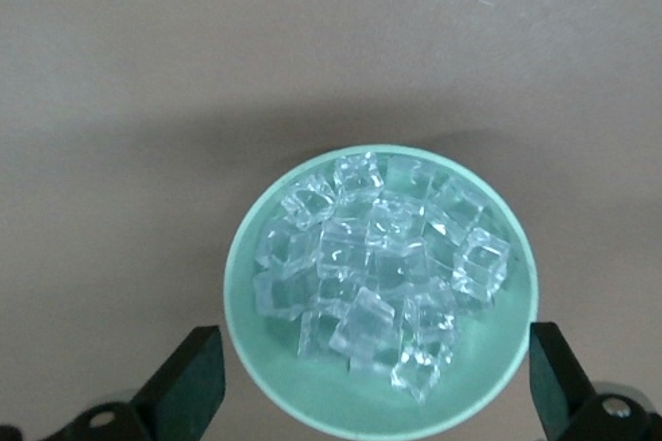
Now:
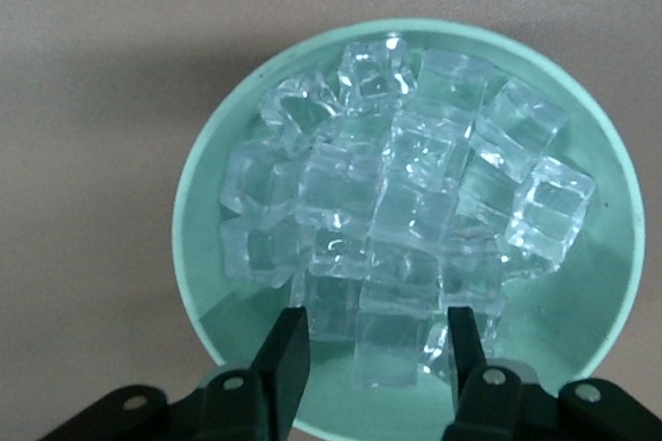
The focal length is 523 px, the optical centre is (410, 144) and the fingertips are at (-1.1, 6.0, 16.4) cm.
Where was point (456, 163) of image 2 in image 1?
[416, 232]
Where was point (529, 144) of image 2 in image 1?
[462, 219]
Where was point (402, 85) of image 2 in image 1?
[376, 182]
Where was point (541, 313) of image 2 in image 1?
[479, 339]
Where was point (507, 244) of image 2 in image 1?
[452, 289]
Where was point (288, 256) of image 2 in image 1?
[300, 298]
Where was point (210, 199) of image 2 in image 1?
[248, 258]
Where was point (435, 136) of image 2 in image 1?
[400, 214]
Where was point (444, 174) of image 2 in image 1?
[407, 240]
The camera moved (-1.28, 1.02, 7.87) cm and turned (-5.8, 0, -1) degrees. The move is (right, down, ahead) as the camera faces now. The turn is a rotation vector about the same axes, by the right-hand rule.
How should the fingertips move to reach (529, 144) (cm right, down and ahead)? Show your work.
In image 1: (462, 219)
Lens distortion: small
Without the rotation = (462, 219) rotated by (5.8, 0, 1) degrees = (461, 166)
Parallax in x = 461 − 529 = -68 px
Pixels from centre = 461 − 410 = 51 px
Depth = (focal length × move right − pixels from centre × move ahead) / parallax = (523 × (-1.28) − 51 × 7.87) / (-68) = (-669.44 − 401.37) / (-68) = -1070.81 / (-68) = 15.7 cm
Right of the camera = (x − centre x) × depth / focal length = (529 − 410) × 15.7 / 523 = 3.6 cm
Down from the camera = (y − centre y) × depth / focal length = (144 − 144) × 15.7 / 523 = 0.0 cm
Offset = (right, down, depth) − fingertips = (3.6, 0.0, 15.7) − (-1.1, 6.0, 16.4) = (4.7, -6.0, -0.7) cm
Is that point where the fingertips would close? no
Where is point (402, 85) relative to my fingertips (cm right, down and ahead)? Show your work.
In image 1: (376, 182)
Lens distortion: small
Without the rotation = (376, 182) rotated by (5.8, 0, 1) degrees = (376, 128)
Parallax in y = 128 − 85 = 43 px
Pixels from centre = 128 − 144 = -16 px
Depth = (focal length × move down − pixels from centre × move ahead) / parallax = (523 × 1.02 − (-16) × 7.87) / 43 = (533.46 − (-125.92)) / 43 = 659.38 / 43 = 15.3 cm
Right of the camera = (x − centre x) × depth / focal length = (402 − 410) × 15.3 / 523 = -0.2 cm
Down from the camera = (y − centre y) × depth / focal length = (85 − 144) × 15.3 / 523 = -1.7 cm
Offset = (right, down, depth) − fingertips = (-0.2, -1.7, 15.3) − (-1.1, 6.0, 16.4) = (0.9, -7.7, -1.1) cm
Is that point where the fingertips would close? no
